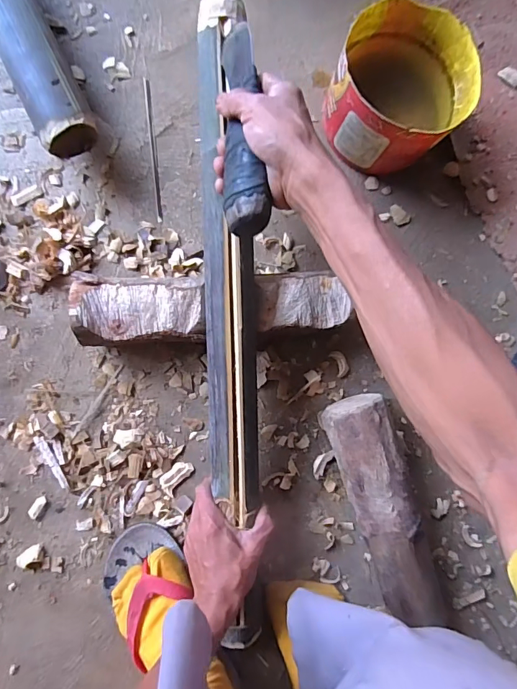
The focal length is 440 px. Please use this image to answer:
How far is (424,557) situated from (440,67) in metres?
0.563

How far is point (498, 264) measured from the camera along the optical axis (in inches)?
22.75

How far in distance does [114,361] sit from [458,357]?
0.378 meters

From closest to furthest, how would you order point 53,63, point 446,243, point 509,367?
point 509,367 < point 53,63 < point 446,243

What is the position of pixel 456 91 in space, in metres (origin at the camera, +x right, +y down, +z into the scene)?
(0.226, -0.291, 0.529)

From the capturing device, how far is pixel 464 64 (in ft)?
1.683

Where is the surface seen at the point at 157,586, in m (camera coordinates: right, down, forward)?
(-0.109, 0.261, 0.455)

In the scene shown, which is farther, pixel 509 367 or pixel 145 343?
pixel 145 343

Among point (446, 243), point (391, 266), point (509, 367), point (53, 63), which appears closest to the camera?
point (509, 367)

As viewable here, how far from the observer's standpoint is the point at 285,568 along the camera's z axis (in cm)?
51.0

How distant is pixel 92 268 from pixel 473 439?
0.433m

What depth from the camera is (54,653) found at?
468mm

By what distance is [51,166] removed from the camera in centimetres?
51.4

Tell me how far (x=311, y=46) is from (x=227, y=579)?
0.629m

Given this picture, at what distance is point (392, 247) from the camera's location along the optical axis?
29.2 cm

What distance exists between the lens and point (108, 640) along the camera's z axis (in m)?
0.477

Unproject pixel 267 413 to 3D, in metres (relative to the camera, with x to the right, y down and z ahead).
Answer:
(0.010, 0.085, 0.530)

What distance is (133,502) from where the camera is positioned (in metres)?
0.497

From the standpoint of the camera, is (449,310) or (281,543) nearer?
(449,310)

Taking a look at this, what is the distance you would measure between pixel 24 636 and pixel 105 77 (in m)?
0.657

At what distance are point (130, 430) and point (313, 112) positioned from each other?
45.2 cm

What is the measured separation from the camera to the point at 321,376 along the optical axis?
540 mm

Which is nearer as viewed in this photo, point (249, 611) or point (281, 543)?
point (249, 611)
